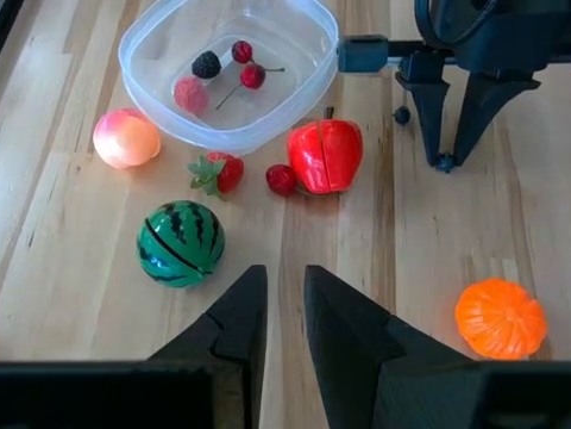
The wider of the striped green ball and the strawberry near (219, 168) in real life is the striped green ball.
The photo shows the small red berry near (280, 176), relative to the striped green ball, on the right.
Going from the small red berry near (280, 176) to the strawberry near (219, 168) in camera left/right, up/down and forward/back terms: 48 millimeters to the left, 6 millimeters up and 3 millimeters back.
